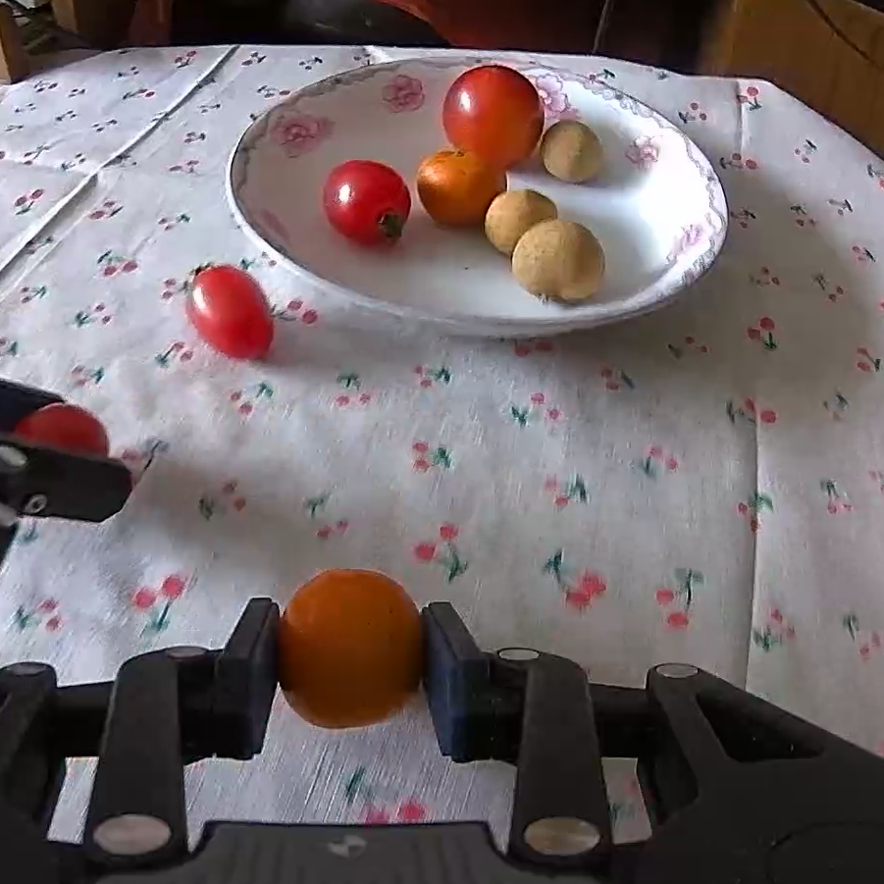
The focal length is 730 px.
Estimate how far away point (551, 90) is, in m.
0.293
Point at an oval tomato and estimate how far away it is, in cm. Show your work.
Position in the image: (231, 310)
Opposite edges: (185, 312), (271, 312)
Size in the image = 271 - 185 = 86 px
Real size ≈ 2.8 cm
Distance = focal length · real size / size in the image = 730 · 2.8 / 86 = 23.8 cm
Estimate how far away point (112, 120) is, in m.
0.351
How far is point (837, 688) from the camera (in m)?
0.157
